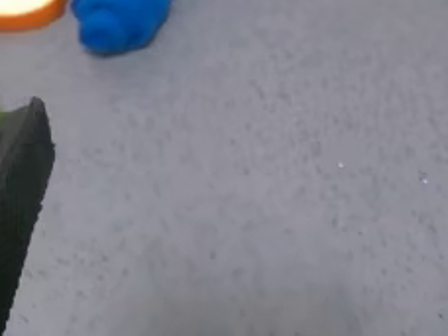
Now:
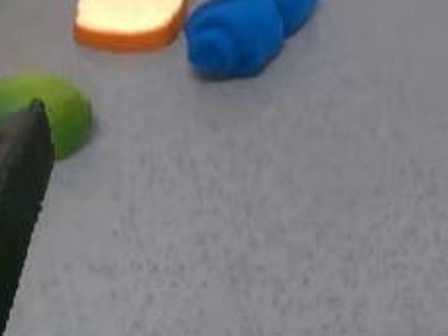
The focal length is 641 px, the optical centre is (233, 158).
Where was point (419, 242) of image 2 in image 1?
[307, 204]
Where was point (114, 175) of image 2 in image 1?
hidden
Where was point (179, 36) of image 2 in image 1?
[67, 11]
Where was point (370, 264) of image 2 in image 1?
[267, 231]
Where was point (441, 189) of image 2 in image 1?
[324, 148]
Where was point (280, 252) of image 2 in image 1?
[188, 231]
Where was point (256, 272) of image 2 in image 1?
[170, 253]
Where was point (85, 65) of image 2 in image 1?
out of view
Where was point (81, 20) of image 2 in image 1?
out of view
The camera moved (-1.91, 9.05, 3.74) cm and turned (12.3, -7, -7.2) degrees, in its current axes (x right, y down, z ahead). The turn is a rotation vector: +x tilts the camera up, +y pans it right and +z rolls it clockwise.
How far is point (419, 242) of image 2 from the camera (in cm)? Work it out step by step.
Same point in image 1: (307, 204)
Lens distortion: small
Without the rotation = (307, 204) rotated by (-12.3, 7, 7.2) degrees = (377, 364)
Disparity in y = 364 - 242 = 122 px
Pixels from centre = 364 - 158 = 206 px
Depth = (focal length × move down - pixels from centre × move ahead) / disparity = (641 × 9.05 - 206 × 3.74) / 122 = (5801.05 - 770.44) / 122 = 5030.61 / 122 = 41.2 cm
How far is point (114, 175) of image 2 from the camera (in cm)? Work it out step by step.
Same point in image 1: hidden, so can't triangulate
Depth ≈ 46.5 cm
